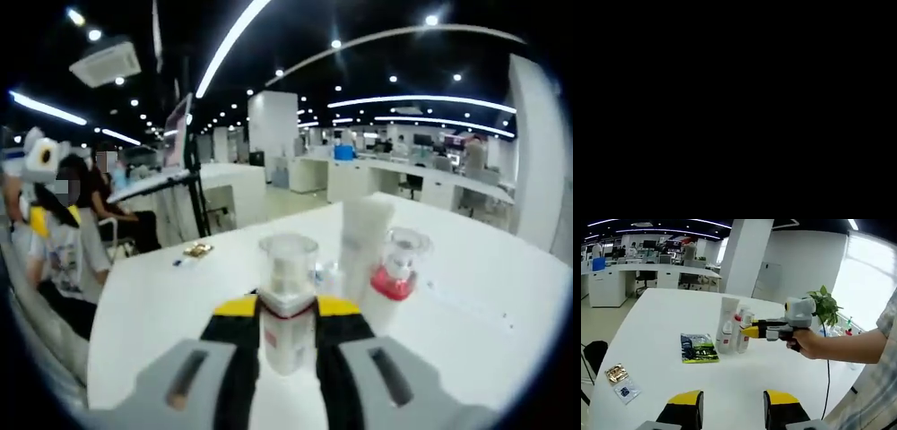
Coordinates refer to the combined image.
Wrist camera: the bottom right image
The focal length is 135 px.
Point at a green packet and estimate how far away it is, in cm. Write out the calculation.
Pixel: (698, 348)
Opposite edges: (681, 348), (714, 348)
Apparent size = 714 − 681 = 33 px
True size ≈ 11.3 cm
Depth = focal length × true size ÷ apparent size = 135 × 11.3 ÷ 33 = 46.2 cm
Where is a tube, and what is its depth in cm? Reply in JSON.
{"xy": [728, 309], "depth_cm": 42.6}
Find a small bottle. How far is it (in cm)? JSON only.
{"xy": [725, 338], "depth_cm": 43.4}
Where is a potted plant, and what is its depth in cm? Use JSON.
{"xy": [822, 302], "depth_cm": 87.6}
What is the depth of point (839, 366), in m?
0.565
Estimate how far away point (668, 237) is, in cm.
472.1
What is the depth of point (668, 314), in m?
0.618
